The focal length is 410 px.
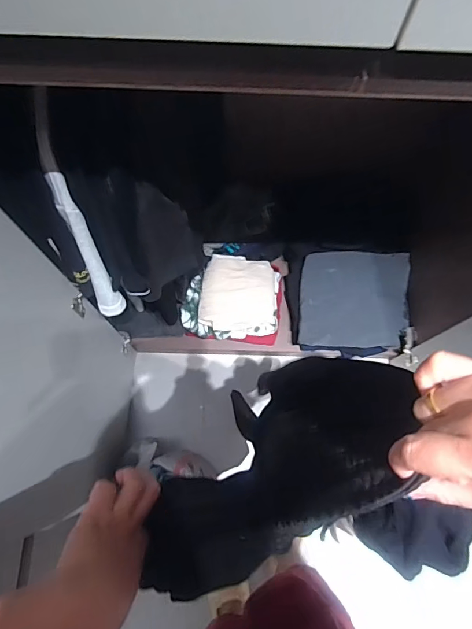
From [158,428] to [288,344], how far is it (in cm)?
45.8

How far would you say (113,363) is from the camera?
103.7cm

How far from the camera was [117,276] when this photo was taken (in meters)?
0.712

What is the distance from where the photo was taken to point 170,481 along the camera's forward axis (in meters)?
0.370

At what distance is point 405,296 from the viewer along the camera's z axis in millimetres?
1180

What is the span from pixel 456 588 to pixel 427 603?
0.252 feet

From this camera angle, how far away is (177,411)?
123.9 cm

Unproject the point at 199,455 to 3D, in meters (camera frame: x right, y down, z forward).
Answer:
(-0.106, 0.413, 1.210)

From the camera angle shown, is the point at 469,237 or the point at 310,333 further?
the point at 310,333

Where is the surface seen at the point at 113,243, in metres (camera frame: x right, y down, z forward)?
(-0.194, -0.112, 0.657)

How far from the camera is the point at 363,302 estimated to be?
1193 mm

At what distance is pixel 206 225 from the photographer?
1.221 m

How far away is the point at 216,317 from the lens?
3.692 ft

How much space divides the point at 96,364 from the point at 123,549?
635mm

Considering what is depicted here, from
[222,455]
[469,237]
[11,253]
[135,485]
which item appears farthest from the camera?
[222,455]

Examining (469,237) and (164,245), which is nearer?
(164,245)

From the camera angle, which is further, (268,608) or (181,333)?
(181,333)

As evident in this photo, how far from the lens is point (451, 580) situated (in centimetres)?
93.9

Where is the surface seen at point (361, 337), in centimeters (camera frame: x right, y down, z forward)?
(35.9, 6.7, 119.0)

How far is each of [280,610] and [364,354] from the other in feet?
2.394

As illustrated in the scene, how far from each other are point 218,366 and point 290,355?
22.2 cm

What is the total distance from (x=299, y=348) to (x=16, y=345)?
0.838 m

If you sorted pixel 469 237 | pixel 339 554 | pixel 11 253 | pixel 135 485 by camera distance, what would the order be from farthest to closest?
pixel 339 554
pixel 469 237
pixel 11 253
pixel 135 485
